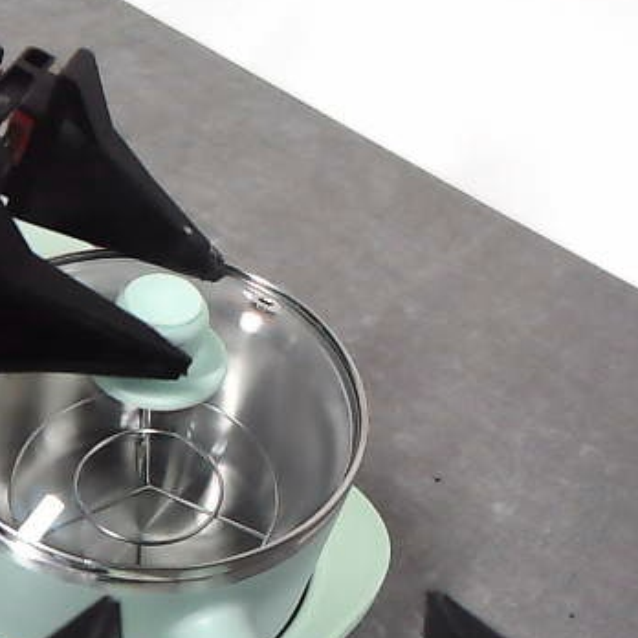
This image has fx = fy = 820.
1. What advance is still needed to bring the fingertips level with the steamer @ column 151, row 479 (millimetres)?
Close to 206 mm.
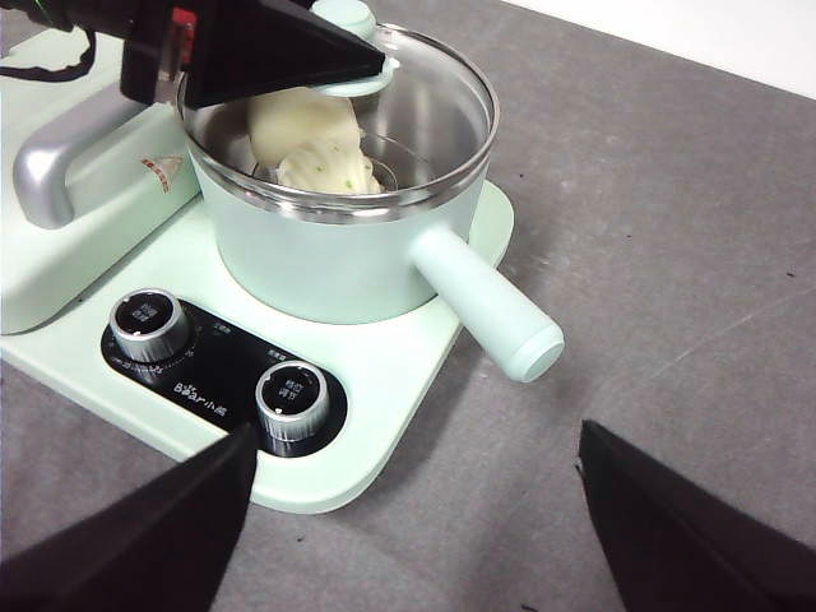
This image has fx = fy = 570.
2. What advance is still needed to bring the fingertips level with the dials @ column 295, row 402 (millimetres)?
Close to 126 mm.
